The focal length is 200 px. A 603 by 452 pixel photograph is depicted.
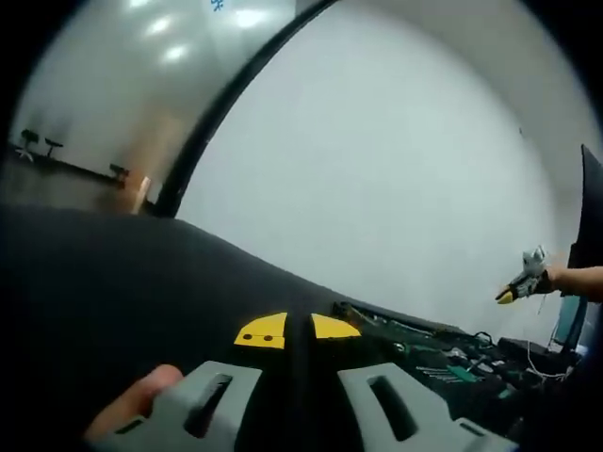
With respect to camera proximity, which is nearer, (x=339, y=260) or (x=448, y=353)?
(x=448, y=353)

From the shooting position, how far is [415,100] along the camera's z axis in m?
0.61

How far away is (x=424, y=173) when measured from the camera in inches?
23.89

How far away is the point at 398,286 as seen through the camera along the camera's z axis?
60.1cm

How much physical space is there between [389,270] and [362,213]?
8.26 inches

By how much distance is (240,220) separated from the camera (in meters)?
0.56

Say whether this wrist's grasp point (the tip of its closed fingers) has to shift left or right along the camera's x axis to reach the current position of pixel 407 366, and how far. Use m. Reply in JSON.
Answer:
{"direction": "right", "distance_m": 0.107}

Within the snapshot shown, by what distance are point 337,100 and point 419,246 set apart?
1.888 feet

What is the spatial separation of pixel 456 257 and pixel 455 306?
0.22m

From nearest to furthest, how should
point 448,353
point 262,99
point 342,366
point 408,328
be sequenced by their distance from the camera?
point 342,366 < point 448,353 < point 408,328 < point 262,99

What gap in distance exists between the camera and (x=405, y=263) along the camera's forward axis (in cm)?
60.2

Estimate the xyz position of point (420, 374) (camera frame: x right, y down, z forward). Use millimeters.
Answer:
(115, 149, 133)

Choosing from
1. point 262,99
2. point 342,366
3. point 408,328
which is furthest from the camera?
point 262,99

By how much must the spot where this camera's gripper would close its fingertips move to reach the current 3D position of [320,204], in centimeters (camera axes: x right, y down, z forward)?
(4.6, -11.3, 45.4)

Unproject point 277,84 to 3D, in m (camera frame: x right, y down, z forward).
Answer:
(-0.099, -0.495, 0.565)

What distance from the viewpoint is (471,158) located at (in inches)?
24.84

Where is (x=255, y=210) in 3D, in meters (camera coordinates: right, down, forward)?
(-0.144, -0.045, 0.564)

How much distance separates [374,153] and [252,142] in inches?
15.32

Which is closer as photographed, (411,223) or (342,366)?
(342,366)

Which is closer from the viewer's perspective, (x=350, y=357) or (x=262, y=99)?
(x=350, y=357)

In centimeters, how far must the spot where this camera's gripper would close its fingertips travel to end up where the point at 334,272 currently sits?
47.7

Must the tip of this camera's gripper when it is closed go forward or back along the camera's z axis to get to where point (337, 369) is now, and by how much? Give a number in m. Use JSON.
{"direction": "back", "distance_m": 0.065}

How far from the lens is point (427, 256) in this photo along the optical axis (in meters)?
0.61

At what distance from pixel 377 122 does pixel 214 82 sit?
55.2 centimetres

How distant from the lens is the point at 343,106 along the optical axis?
58.3 centimetres

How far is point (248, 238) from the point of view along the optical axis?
1.849ft

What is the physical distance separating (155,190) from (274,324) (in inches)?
23.33
